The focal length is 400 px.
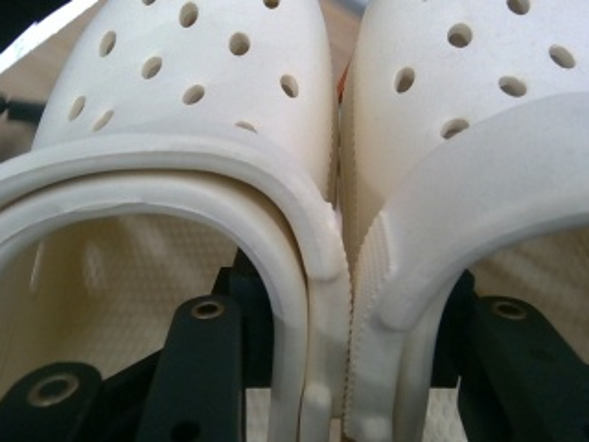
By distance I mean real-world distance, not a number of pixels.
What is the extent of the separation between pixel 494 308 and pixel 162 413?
0.188 ft

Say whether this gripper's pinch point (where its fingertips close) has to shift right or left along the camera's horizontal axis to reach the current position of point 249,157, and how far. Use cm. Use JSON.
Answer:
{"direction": "left", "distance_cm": 1.7}

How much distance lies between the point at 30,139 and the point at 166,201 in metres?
0.413

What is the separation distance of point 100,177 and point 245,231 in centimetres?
2.7

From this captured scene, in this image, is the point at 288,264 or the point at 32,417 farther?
the point at 288,264

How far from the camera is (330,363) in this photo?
77 millimetres

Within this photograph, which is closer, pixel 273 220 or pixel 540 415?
pixel 540 415

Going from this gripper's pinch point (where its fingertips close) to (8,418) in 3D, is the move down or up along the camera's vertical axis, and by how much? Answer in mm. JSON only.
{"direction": "down", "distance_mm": 19}

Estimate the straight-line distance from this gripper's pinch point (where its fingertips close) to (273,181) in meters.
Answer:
0.048

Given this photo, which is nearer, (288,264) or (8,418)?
(8,418)

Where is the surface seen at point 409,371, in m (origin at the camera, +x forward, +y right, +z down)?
(0.072, 0.021, 0.027)

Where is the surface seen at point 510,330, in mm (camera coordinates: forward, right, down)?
(65, 35, 18)

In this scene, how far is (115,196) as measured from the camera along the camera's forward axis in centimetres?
6.9

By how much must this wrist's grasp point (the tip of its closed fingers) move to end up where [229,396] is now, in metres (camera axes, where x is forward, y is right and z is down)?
(-0.059, -0.018, 0.017)

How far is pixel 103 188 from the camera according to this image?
68mm

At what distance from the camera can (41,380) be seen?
0.057 m

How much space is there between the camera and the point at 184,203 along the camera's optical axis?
68 millimetres

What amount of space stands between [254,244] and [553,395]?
0.048 m

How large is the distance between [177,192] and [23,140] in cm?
41.1

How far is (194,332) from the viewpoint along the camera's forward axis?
0.217 ft

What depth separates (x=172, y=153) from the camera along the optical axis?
0.067 metres

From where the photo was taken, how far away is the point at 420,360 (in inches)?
2.81

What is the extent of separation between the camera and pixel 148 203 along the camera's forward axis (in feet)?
0.225

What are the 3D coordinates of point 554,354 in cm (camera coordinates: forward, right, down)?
(5.9, 3.9, 2.0)
